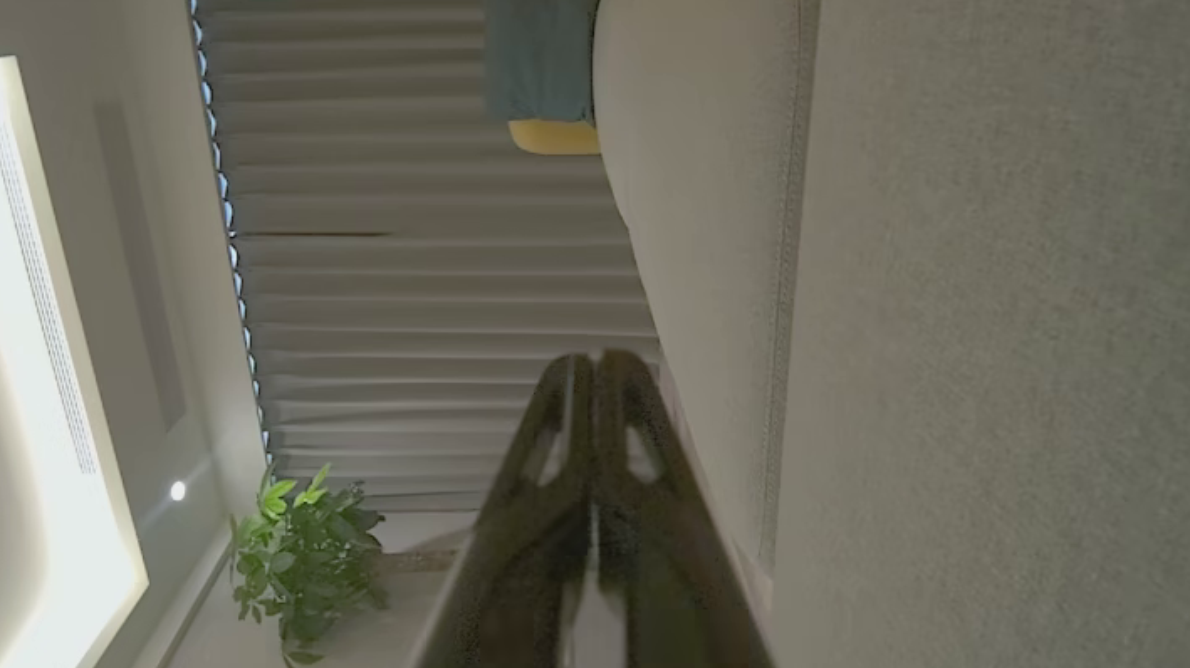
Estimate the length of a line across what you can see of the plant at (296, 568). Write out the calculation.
True size ≈ 74.1 cm
Edges: (240, 616), (366, 510)
Size in pixels = sqrt((366 - 240)^2 + (616 - 510)^2) = 165 px
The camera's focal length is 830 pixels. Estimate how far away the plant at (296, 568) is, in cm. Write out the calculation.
Distance from the camera = focal length * true size / size in pixels = 830 * 74.1 / 165 = 372.7 cm
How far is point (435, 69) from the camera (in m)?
3.672
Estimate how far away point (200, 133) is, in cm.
374.0
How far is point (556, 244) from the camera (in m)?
3.949
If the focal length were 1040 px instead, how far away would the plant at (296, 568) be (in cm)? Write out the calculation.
Distance from the camera = focal length * true size / size in pixels = 1040 * 74.1 / 165 = 467.1 cm
